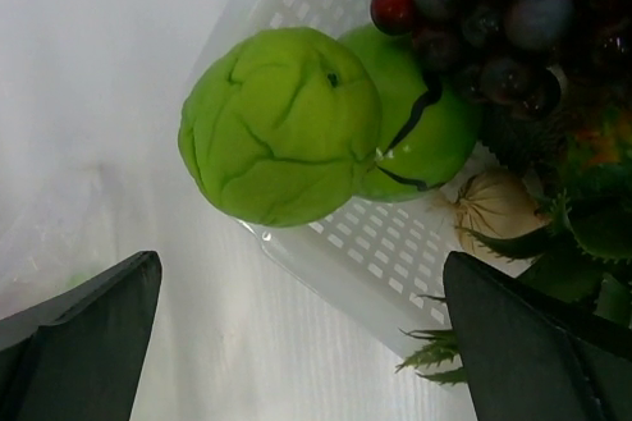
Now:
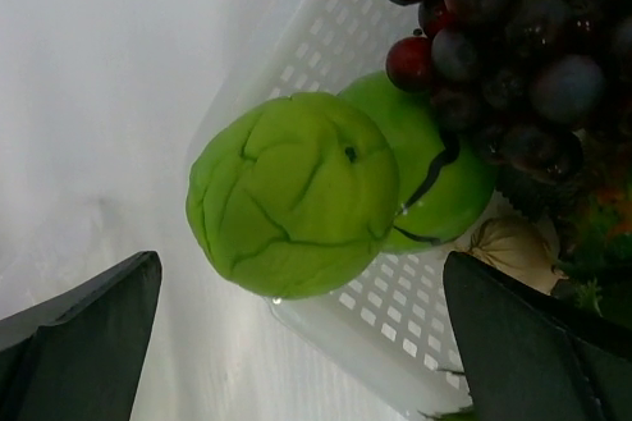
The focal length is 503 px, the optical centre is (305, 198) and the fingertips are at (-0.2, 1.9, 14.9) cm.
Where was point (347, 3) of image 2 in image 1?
out of view
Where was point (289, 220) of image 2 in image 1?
[273, 138]
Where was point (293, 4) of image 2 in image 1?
out of view
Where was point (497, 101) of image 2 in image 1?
[475, 39]
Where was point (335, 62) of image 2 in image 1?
[324, 16]
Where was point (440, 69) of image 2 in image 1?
[421, 8]
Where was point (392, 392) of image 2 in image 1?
[378, 324]
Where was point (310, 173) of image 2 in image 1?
[293, 93]
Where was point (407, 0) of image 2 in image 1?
out of view
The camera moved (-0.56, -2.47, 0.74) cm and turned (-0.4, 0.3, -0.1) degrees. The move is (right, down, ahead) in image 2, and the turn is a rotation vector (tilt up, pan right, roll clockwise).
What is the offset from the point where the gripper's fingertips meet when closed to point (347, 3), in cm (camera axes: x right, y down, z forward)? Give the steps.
Match in image 1: out of view, so can't triangulate
Depth: about 19.4 cm
Right of the camera = (x - centre x) * depth / focal length = (347 - 305) * 19.4 / 503 = 1.6 cm
Down from the camera = (y - centre y) * depth / focal length = (3 - 198) * 19.4 / 503 = -7.5 cm
Offset = (right, down, depth) - fingertips = (1.6, -7.5, 19.4) - (-0.2, 1.9, 14.9) = (1.8, -9.4, 4.5) cm
Is that point where the fingertips would close? no
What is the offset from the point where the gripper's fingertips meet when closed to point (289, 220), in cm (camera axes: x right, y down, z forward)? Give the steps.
Match in image 1: (273, 138)
Lens distortion: small
Without the rotation = (273, 138) rotated by (0.4, -0.3, 0.1) degrees = (270, 134)
Shift in y = 134 - 220 = -86 px
Pixels from centre = 134 - 198 = -64 px
Depth = (focal length * move down - pixels from centre * move ahead) / shift = (503 * (-2.47) - (-64) * 0.74) / (-86) = (-1242.41 - (-47.36)) / (-86) = -1195.05 / (-86) = 13.9 cm
Right of the camera = (x - centre x) * depth / focal length = (289 - 305) * 13.9 / 503 = -0.4 cm
Down from the camera = (y - centre y) * depth / focal length = (220 - 198) * 13.9 / 503 = 0.6 cm
Offset = (right, down, depth) - fingertips = (-0.4, 0.6, 13.9) - (-0.2, 1.9, 14.9) = (-0.2, -1.3, -1.0) cm
Is that point where the fingertips would close? maybe
